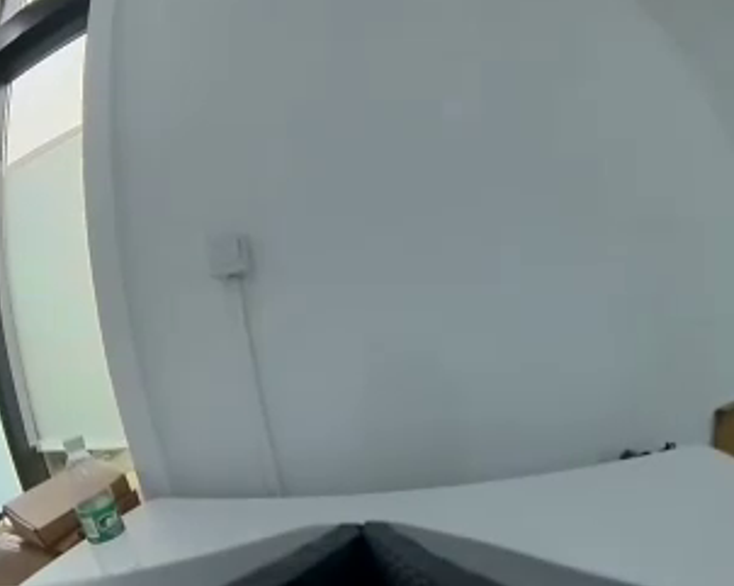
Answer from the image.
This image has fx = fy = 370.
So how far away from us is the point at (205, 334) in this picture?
I'd say 29.5 inches.
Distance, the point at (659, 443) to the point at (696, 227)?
About 19.4 inches, straight-line.
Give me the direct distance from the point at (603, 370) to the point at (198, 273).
34.7 inches
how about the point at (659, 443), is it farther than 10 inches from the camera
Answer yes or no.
Yes.
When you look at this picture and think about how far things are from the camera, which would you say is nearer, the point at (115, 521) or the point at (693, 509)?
The point at (693, 509) is nearer.
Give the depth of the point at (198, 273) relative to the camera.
It's roughly 29.6 inches from the lens.
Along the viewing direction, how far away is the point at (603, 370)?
It's 26.5 inches away.
